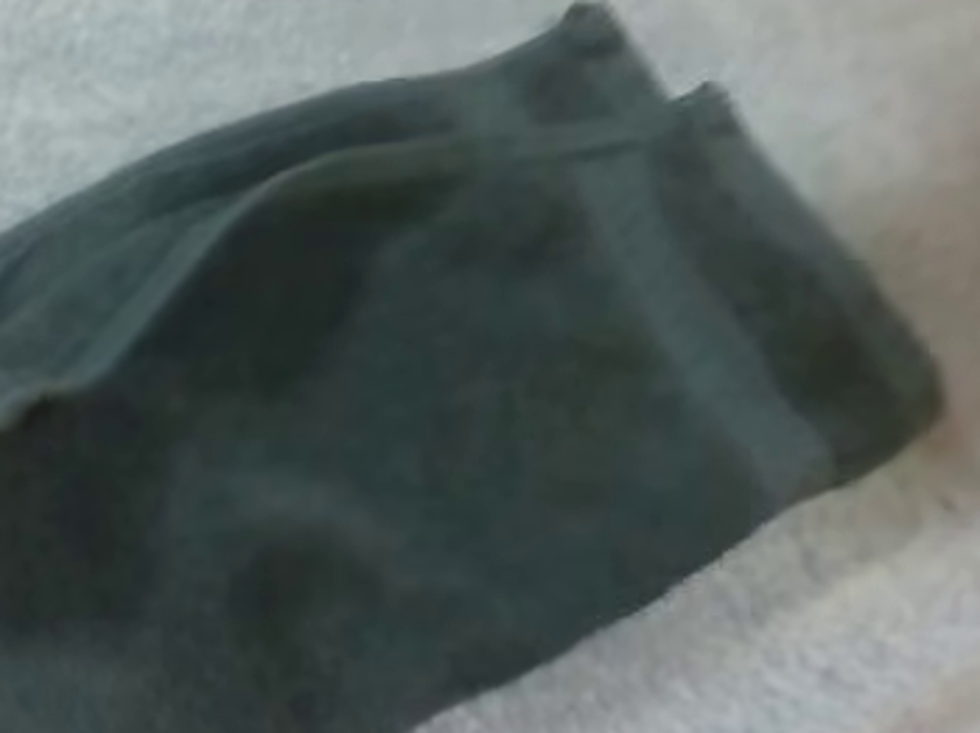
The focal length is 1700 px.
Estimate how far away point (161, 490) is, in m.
0.323
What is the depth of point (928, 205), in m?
0.488
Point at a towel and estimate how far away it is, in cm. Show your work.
Pixel: (334, 451)
Edges: (140, 163), (469, 696)
Size in the image = √((469 − 140)² + (696 − 163)²) = 626 px
Real size ≈ 12.7 cm
Distance from the camera = focal length × real size / size in the image = 1700 × 12.7 / 626 = 34.5 cm
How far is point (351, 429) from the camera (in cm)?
35.0
